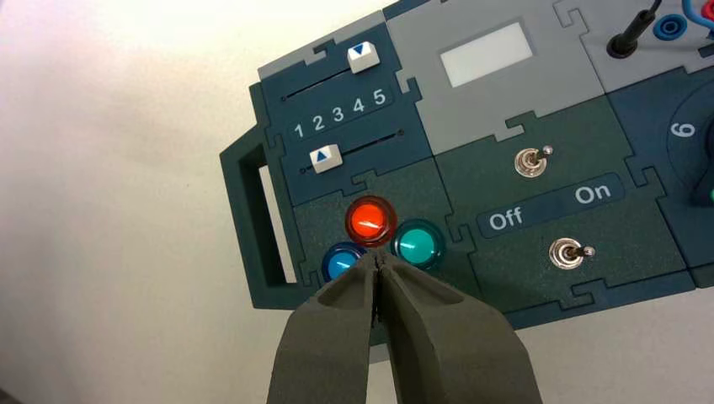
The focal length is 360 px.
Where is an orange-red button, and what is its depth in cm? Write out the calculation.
Location: (371, 219)
Edge pixels: (345, 221), (396, 221)
Span in pixels = 396 − 345 = 51 px
True span ≈ 3.2 cm
Distance = focal length × true span ÷ span in pixels = 360 × 3.2 ÷ 51 = 22.6 cm
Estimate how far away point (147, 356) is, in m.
0.364
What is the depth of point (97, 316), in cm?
39.1
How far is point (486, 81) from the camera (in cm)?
21.4
